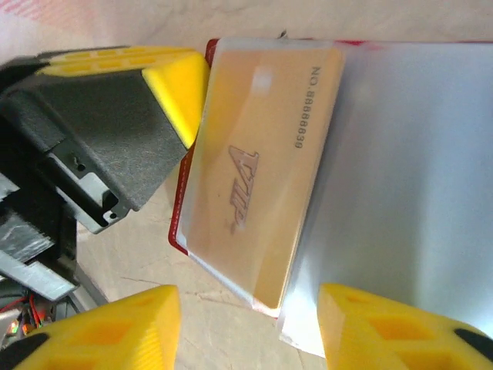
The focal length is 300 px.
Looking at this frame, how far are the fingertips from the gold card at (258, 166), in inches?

1.8 in

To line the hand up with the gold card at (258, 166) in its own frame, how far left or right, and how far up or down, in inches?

0.2 in to the right / 1.2 in up

